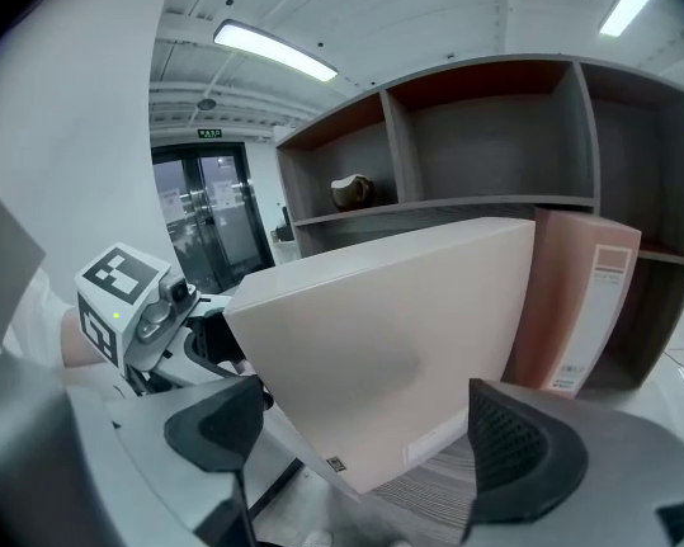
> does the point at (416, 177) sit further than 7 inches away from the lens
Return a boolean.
true
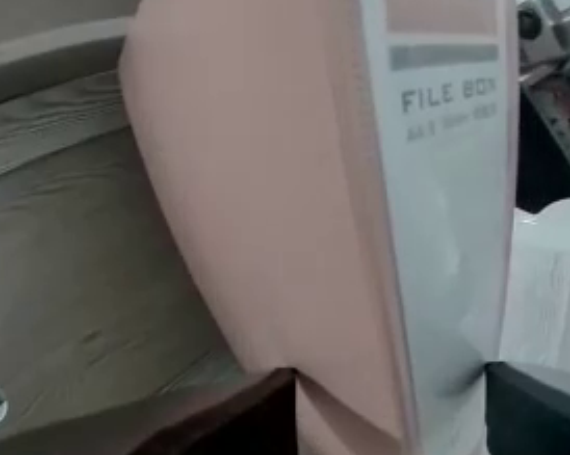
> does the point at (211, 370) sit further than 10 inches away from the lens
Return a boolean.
true
